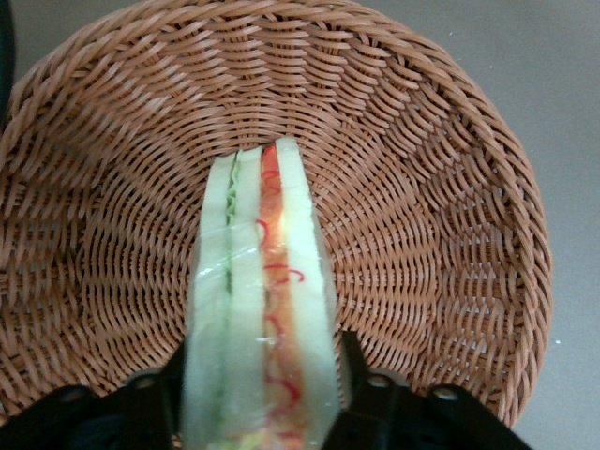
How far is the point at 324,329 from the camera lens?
4.88 inches

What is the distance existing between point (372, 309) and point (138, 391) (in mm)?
141

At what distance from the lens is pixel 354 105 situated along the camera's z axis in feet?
0.67

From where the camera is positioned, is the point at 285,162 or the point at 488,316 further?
the point at 488,316

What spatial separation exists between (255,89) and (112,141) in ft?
0.28

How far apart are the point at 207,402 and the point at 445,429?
0.07 m

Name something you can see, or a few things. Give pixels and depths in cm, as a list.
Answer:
- basket [450,216]: 21.0 cm
- sandwich [261,310]: 12.3 cm

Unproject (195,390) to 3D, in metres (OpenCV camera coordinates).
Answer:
(-0.033, 0.049, 0.111)

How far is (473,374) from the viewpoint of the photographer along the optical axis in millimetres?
196

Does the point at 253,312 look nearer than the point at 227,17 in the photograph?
Yes

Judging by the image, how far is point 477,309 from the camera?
20.2cm

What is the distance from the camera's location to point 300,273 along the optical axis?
0.13 metres

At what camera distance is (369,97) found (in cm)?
19.7

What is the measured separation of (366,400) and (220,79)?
17.3 cm

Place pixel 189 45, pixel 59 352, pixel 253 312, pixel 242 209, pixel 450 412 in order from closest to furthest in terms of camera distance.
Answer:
1. pixel 450 412
2. pixel 253 312
3. pixel 242 209
4. pixel 189 45
5. pixel 59 352

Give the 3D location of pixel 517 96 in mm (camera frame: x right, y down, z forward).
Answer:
(138, -86, 232)

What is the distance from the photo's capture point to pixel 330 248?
8.51 inches

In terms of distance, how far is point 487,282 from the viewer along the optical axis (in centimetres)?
19.6
